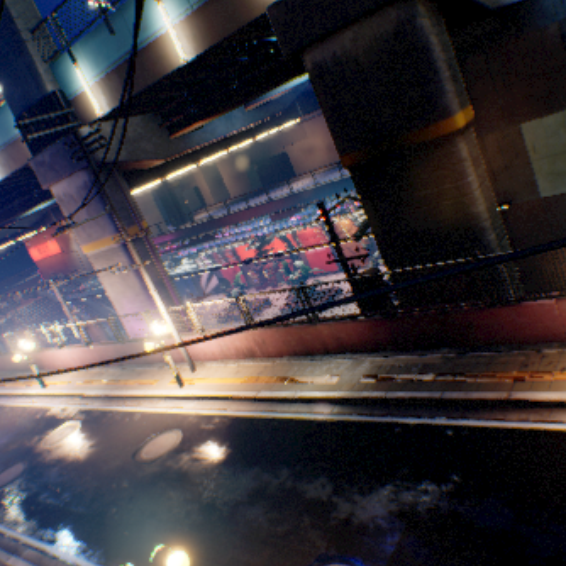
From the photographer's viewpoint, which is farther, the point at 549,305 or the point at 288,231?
the point at 288,231

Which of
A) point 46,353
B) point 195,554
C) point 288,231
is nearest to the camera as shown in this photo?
point 195,554

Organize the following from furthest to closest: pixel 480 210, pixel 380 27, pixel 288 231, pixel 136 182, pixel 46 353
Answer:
pixel 288 231 → pixel 46 353 → pixel 136 182 → pixel 480 210 → pixel 380 27

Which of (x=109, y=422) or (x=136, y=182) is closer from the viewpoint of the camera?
(x=109, y=422)

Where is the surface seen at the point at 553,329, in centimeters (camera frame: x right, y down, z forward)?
(572, 98, 1163)

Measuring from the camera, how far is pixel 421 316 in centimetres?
1334

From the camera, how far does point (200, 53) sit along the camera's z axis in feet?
53.3

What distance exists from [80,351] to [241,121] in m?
13.4

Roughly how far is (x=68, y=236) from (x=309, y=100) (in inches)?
1315

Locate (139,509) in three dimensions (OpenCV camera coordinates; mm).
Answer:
(-3340, 5229, 12665)

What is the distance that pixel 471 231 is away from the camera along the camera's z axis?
527 inches

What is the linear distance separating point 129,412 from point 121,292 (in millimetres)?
6691

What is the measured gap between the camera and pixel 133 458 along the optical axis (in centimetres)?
1515

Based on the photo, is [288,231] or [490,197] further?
[288,231]

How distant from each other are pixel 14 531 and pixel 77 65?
15.3 metres

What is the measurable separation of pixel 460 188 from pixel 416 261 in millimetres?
2405

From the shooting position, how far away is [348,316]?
49.6 ft

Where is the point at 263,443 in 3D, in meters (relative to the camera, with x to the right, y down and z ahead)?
(-0.49, 3.84, 13.17)

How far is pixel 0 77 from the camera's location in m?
21.2

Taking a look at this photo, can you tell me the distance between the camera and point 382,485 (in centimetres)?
1017

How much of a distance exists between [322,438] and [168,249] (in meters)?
33.4

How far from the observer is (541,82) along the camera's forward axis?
19.5m

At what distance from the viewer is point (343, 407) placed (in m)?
13.2
